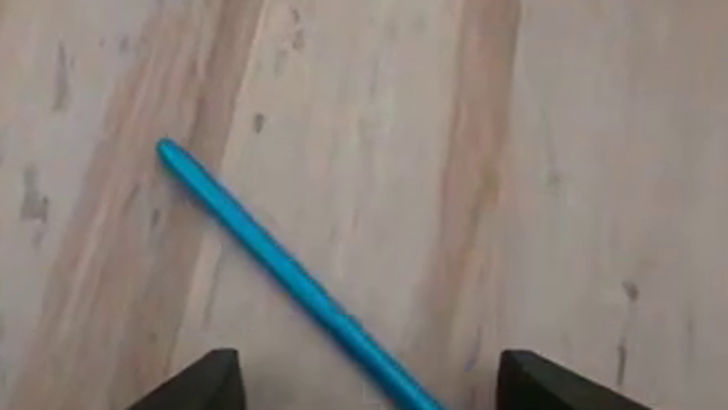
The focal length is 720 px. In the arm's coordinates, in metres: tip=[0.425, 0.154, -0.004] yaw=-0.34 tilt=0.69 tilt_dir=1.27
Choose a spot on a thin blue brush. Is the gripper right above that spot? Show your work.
Thin blue brush: at (315, 306)
Where the gripper would land: (364, 377)
Offset right in the image ≈ -0.007 m
Offset up in the image ≈ 0.011 m
Image right, in the arm's axes = (cos(yaw), sin(yaw)) = (cos(-0.34), sin(-0.34)) = (0.943, -0.333)
Image up, in the arm's axes = (-sin(yaw), cos(yaw)) = (0.333, 0.943)
Move = offset right · image right + offset up · image up = -0.007 · (0.943, -0.333) + 0.011 · (0.333, 0.943) = (-0.003, 0.013) m
New position = tip + move = (0.425, 0.154) + (-0.003, 0.013) = (0.422, 0.167) m
Distance to move = √((-0.003)² + 0.013²) = 0.013 m
Lined up (within 0.02 m)? 0.013 < 0.02, so yes
